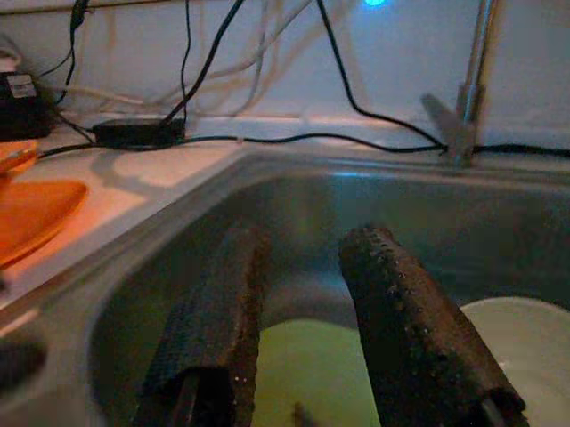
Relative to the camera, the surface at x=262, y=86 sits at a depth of 20.0 inches.
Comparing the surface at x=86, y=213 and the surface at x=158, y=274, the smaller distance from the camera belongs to the surface at x=158, y=274.
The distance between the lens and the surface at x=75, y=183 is 13.7 inches.
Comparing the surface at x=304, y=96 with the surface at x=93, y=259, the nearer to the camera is the surface at x=93, y=259.
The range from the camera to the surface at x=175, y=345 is 2.4 inches.
